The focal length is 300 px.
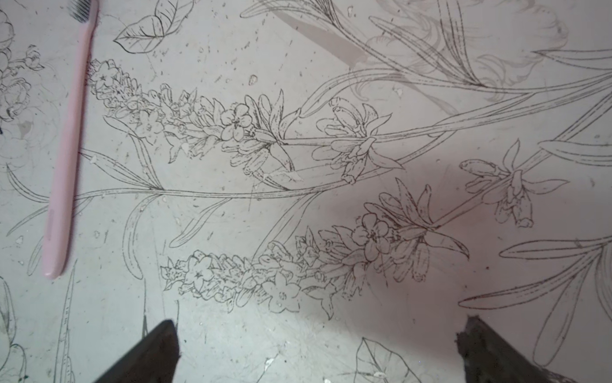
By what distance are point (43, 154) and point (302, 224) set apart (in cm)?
19.5

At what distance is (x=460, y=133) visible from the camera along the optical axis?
14.9cm

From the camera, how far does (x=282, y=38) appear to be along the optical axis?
17.7 cm

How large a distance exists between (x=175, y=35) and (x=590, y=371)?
0.920ft

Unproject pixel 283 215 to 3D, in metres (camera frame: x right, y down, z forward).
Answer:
(-0.012, 0.012, 0.169)

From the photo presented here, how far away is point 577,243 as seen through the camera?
13.3cm

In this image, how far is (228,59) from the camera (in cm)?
18.6

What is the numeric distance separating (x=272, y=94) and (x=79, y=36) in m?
0.154

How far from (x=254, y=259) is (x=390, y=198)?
82 mm

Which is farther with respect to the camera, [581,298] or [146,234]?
[146,234]

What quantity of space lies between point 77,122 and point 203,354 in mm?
165

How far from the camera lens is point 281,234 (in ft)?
0.554

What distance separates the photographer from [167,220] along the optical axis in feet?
0.617

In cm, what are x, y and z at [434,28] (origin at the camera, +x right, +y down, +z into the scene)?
(7.1, -8.4, 15.6)

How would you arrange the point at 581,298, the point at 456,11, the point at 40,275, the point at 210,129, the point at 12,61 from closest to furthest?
the point at 581,298 < the point at 456,11 < the point at 210,129 < the point at 40,275 < the point at 12,61

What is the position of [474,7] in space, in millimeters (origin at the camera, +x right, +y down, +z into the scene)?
(92, -93, 151)

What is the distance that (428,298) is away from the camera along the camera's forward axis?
148 mm

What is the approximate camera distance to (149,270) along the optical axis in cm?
18.8

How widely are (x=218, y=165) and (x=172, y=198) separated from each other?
3.6cm

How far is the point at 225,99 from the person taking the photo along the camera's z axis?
0.604ft

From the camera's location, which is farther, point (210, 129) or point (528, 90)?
point (210, 129)

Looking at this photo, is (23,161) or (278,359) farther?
(23,161)

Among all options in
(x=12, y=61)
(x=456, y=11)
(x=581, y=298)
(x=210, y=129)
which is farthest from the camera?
(x=12, y=61)
